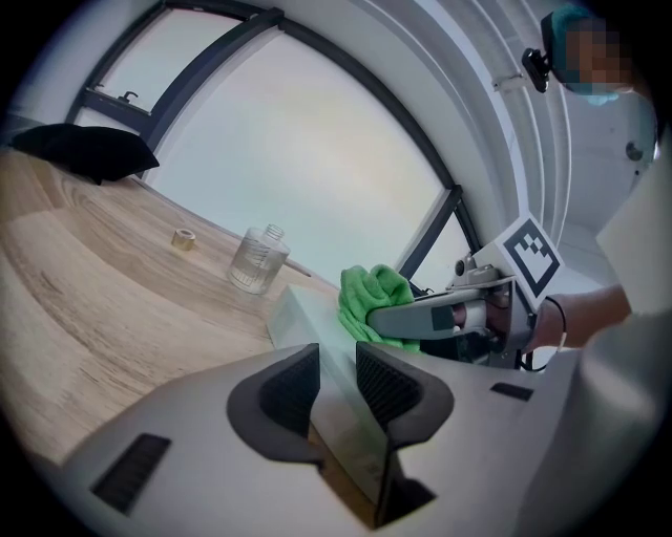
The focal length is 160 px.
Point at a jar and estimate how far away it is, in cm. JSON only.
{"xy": [259, 258], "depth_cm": 18.7}
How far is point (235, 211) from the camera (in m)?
0.65
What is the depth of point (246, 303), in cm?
17.6
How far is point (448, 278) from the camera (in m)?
1.36
